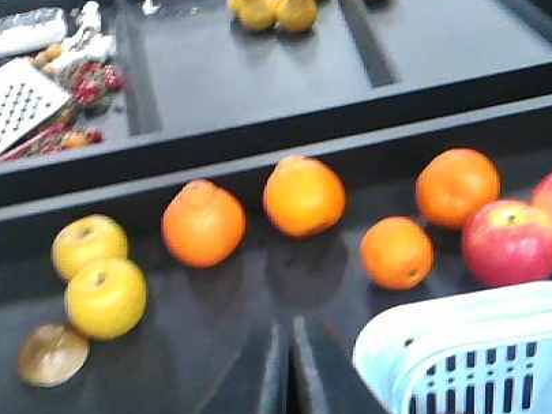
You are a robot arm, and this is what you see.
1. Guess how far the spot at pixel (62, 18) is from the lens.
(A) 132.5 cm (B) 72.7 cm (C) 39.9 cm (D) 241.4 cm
A
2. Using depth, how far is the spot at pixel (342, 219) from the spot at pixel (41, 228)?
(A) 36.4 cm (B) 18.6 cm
A
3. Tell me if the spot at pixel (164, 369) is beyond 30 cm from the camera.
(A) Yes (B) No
A
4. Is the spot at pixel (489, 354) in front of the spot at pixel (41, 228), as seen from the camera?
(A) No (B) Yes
B
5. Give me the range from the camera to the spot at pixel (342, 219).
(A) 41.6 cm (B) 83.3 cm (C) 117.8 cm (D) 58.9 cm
B
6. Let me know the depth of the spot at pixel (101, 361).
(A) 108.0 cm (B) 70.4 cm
B
